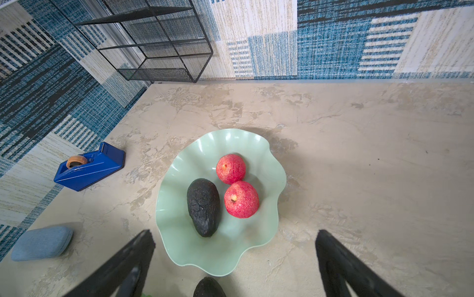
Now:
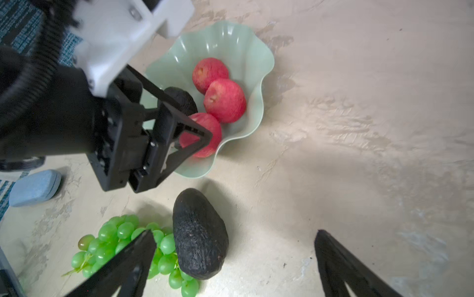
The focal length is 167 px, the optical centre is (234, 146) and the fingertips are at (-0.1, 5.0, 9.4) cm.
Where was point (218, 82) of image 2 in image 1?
[239, 186]
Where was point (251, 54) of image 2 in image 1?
[266, 165]
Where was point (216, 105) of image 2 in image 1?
[236, 205]
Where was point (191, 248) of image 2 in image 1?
out of view
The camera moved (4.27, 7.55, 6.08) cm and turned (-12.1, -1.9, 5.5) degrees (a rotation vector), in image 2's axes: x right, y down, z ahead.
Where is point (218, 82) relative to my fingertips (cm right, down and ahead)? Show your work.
Same point in image 1: (239, 186)
Lens distortion: small, but non-square pixels can throw off triangulation
Estimated depth ≈ 22.1 cm
Right of the camera ≈ -2.1 cm
Down from the camera ≈ -7.9 cm
Offset = (right, down, depth) - fingertips = (-2.1, -7.9, 22.1) - (-0.1, 5.0, 9.4) = (-2.0, -12.9, 12.7) cm
Is that point where the fingertips would close? no
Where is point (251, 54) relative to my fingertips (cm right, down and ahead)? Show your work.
Same point in image 1: (266, 165)
Lens distortion: small, but non-square pixels can throw off triangulation
Estimated depth ≈ 22.0 cm
Right of the camera ≈ 2.3 cm
Down from the camera ≈ -11.4 cm
Offset = (right, down, depth) - fingertips = (2.3, -11.4, 22.0) - (-0.1, 5.0, 9.4) = (2.4, -16.4, 12.6) cm
Is that point where the fingertips would close? no
